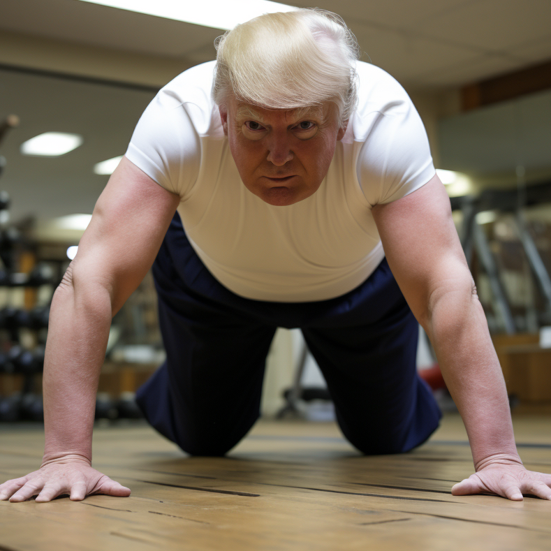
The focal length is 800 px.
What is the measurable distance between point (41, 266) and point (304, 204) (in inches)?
111

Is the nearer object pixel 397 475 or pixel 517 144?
pixel 397 475

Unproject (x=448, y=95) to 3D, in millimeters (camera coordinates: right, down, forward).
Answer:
(1069, -1112, 4906)

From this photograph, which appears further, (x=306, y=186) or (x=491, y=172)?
(x=491, y=172)

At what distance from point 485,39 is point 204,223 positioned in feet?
10.2

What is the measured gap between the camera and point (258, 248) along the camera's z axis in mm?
1369

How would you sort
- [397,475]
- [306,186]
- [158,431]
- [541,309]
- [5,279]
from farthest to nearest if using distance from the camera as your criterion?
[541,309]
[5,279]
[158,431]
[397,475]
[306,186]

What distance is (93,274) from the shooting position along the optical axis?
1.12 m

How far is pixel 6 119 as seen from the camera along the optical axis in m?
3.56

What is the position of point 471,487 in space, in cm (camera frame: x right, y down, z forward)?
(25, 27, 101)

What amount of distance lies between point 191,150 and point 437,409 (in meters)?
0.99

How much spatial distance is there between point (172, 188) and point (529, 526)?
70 cm

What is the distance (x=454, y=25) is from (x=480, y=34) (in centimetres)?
21

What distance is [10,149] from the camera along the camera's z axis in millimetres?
4168

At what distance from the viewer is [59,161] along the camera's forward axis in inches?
167

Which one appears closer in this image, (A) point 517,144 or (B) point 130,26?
(B) point 130,26

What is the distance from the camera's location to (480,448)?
3.43 ft

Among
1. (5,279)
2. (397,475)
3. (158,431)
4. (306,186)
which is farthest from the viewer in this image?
(5,279)

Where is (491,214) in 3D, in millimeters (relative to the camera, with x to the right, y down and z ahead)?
(1265, -359, 4664)

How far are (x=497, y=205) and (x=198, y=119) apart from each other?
374 centimetres

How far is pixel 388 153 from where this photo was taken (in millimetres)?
1154

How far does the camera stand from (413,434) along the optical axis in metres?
1.86

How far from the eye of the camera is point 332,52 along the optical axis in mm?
1063
